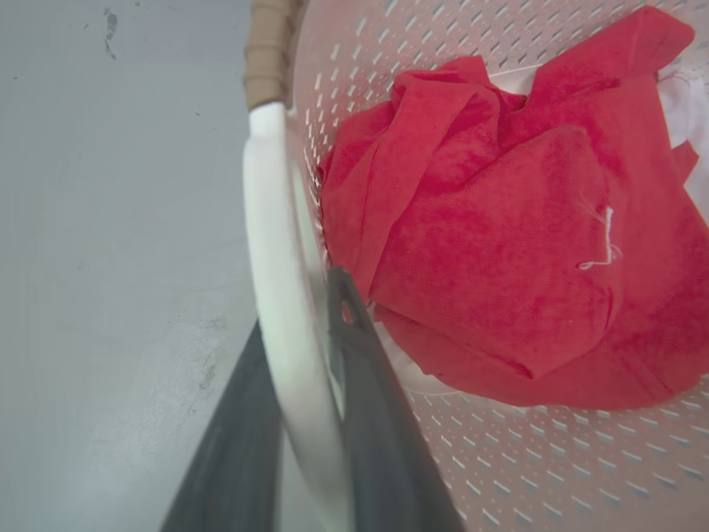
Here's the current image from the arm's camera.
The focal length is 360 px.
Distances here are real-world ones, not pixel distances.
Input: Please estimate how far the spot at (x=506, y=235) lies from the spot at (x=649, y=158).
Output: 0.103m
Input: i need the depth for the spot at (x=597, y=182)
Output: 0.201m
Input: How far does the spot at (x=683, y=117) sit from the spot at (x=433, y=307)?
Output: 0.227m
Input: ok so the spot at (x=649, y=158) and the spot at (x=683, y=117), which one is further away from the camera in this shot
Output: the spot at (x=683, y=117)
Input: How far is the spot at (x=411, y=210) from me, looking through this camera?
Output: 0.201m
